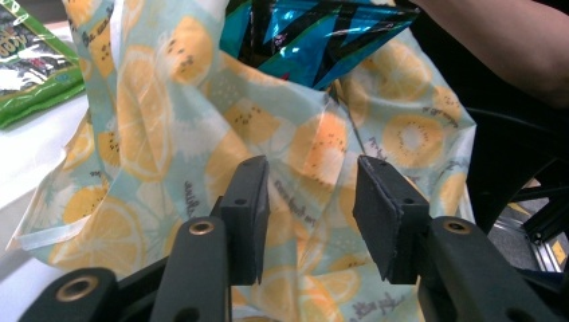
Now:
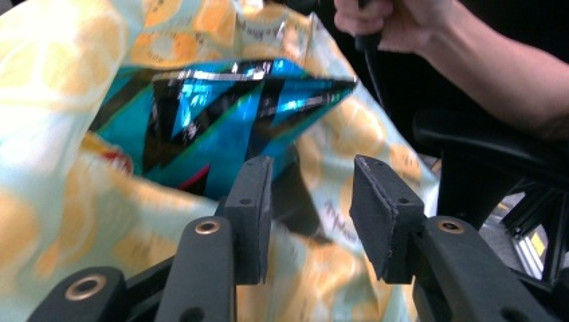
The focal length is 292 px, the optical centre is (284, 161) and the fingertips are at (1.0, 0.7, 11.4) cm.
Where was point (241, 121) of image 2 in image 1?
[320, 37]
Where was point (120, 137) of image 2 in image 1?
[221, 41]
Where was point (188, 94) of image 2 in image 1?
[279, 8]
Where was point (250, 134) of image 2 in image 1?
[324, 51]
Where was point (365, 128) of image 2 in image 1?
[413, 70]
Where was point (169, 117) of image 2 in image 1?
[263, 26]
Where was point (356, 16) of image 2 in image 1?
out of view
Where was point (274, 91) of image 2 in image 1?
[348, 15]
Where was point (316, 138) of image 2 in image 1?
[363, 84]
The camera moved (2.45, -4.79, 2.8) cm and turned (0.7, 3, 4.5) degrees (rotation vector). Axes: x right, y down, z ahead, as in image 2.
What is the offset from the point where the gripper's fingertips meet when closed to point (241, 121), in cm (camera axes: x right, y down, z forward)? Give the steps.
Same point in image 1: (320, 37)
Lens distortion: small
Corrected for the turn = (320, 37) rotated by (-0.7, -3, -4.5) degrees = (295, 40)
Shift in y = 40 - 121 = -81 px
Pixels from centre = 40 - 161 = -121 px
Depth = (focal length * move down - pixels from centre * move ahead) / shift = (292 * (-4.79) - (-121) * 2.8) / (-81) = (-1398.68 - (-338.8)) / (-81) = -1059.88 / (-81) = 13.1 cm
Right of the camera = (x - centre x) * depth / focal length = (241 - 284) * 13.1 / 292 = -1.9 cm
Down from the camera = (y - centre y) * depth / focal length = (121 - 161) * 13.1 / 292 = -1.8 cm
Offset = (right, down, depth) - fingertips = (-1.9, -1.8, 13.1) - (1.0, 0.7, 11.4) = (-2.9, -2.5, 1.7) cm
Between the fingers? no
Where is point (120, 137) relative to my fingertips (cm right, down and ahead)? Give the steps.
Same point in image 1: (221, 41)
Lens distortion: small
Corrected for the turn = (221, 41) rotated by (-0.7, -3, -4.5) degrees = (196, 49)
Shift in y = 49 - 137 = -88 px
Pixels from centre = 49 - 161 = -112 px
Depth = (focal length * move down - pixels from centre * move ahead) / shift = (292 * (-4.79) - (-112) * 2.8) / (-88) = (-1398.68 - (-313.6)) / (-88) = -1085.08 / (-88) = 12.3 cm
Right of the camera = (x - centre x) * depth / focal length = (120 - 284) * 12.3 / 292 = -6.9 cm
Down from the camera = (y - centre y) * depth / focal length = (137 - 161) * 12.3 / 292 = -1.0 cm
Offset = (right, down, depth) - fingertips = (-6.9, -1.0, 12.3) - (1.0, 0.7, 11.4) = (-7.9, -1.7, 0.9) cm
Between the fingers? no
